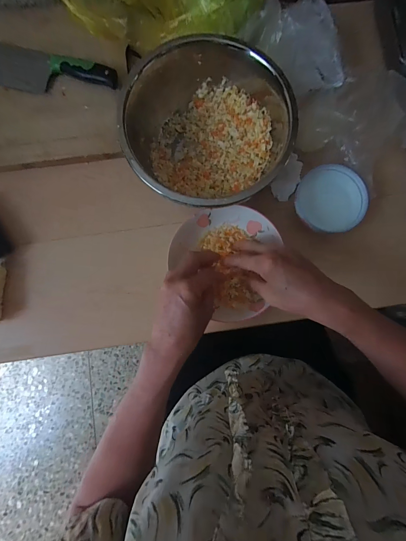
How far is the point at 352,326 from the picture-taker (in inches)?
11.32

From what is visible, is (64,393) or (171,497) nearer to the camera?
(171,497)

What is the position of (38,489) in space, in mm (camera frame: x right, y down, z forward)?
(-601, 802, 965)

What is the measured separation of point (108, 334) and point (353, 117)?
1.864ft

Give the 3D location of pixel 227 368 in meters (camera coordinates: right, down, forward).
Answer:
(0.046, 0.180, 0.484)

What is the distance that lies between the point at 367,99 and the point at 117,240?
19.46 inches

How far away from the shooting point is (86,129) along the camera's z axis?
45.3cm

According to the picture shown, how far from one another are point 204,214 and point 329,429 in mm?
316

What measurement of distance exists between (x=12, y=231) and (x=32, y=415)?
0.894 meters

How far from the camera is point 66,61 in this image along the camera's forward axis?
43.9cm

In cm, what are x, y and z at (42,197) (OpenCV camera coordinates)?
(-27.8, -12.7, 45.6)

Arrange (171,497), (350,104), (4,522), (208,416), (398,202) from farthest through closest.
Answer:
(4,522), (398,202), (350,104), (208,416), (171,497)

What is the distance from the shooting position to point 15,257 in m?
0.446

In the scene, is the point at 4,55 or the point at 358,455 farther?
the point at 4,55

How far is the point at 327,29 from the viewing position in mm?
400

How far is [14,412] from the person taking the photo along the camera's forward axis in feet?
3.288

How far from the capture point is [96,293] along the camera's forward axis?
52.4cm

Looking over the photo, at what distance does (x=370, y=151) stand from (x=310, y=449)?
0.406 metres

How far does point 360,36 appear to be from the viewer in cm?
47.2

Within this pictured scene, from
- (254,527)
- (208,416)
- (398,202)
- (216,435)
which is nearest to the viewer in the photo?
(254,527)

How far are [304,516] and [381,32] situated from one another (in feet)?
2.367

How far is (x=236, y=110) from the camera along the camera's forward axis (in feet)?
1.433
